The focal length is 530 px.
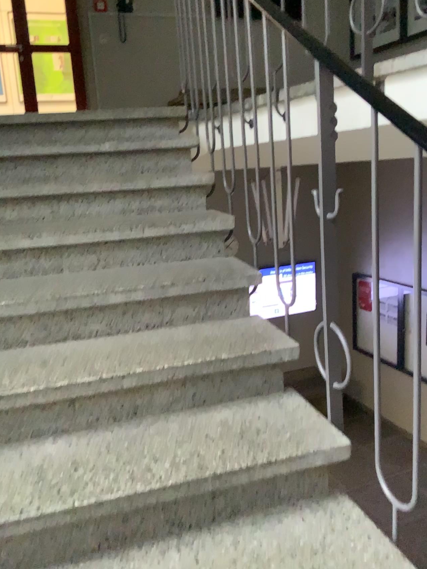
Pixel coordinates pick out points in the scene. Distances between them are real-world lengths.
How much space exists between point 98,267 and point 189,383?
594 millimetres

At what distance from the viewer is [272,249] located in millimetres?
1750

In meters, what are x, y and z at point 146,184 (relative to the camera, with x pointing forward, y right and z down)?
(2.32, -0.29, -0.44)

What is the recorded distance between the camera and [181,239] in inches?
82.9

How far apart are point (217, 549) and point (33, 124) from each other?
2219 millimetres

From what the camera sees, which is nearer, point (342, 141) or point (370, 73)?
point (342, 141)

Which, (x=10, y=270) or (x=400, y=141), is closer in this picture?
(x=400, y=141)

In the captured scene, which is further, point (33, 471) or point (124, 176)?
point (124, 176)

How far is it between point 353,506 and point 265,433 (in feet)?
0.89

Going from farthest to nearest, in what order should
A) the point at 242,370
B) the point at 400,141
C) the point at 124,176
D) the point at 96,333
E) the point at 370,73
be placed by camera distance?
1. the point at 124,176
2. the point at 370,73
3. the point at 96,333
4. the point at 242,370
5. the point at 400,141

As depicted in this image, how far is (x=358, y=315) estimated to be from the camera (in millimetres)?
1286

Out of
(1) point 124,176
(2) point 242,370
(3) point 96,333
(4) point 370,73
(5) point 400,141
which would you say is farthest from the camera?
(1) point 124,176

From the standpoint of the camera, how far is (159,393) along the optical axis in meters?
1.52

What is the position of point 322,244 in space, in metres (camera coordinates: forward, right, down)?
(1.37, 0.28, -0.10)

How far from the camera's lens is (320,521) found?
1274mm

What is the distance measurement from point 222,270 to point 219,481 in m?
0.74

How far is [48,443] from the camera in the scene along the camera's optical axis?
1391mm

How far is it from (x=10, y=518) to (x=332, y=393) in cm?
83

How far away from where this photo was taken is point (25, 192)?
84.6 inches

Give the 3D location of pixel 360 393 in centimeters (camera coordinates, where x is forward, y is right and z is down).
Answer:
(140, 38, 28)

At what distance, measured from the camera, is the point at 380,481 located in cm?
120

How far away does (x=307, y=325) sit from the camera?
158 cm

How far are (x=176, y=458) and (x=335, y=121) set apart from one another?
98 centimetres
